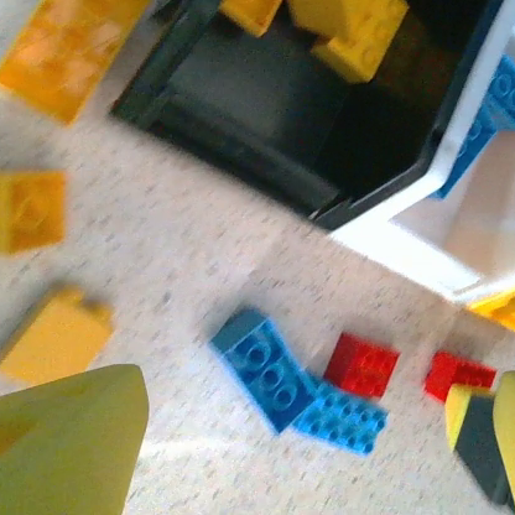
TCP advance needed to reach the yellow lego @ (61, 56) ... 12.3cm
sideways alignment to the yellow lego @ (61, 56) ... 10.1cm left
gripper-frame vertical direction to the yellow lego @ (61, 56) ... up
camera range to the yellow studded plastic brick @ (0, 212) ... 17.5cm
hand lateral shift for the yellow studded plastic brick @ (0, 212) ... 11.7cm left
